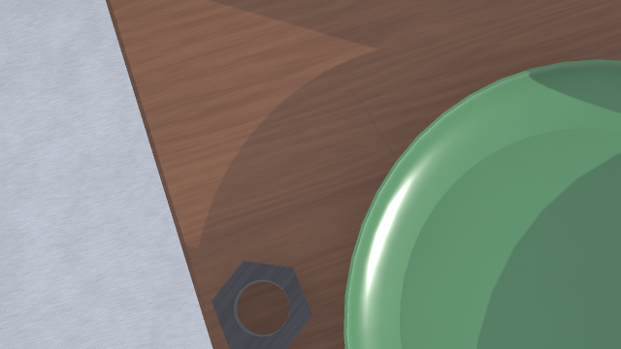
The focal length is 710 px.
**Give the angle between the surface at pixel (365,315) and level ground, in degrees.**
32

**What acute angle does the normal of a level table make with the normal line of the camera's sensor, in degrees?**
11

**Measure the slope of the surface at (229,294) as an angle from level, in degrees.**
0

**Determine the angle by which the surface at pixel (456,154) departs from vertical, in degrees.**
67

